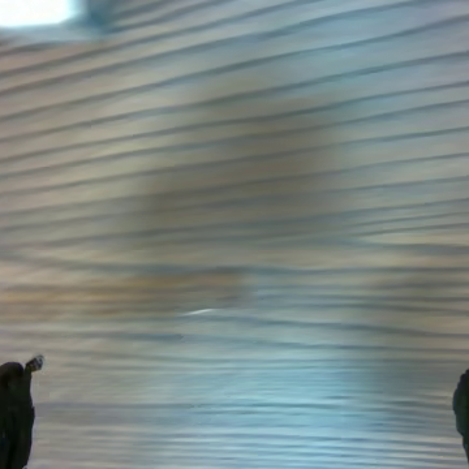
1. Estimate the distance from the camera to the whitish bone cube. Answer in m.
roughly 0.12m
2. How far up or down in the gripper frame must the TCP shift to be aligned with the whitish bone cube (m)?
0.08m up
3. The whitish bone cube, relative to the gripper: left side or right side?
left
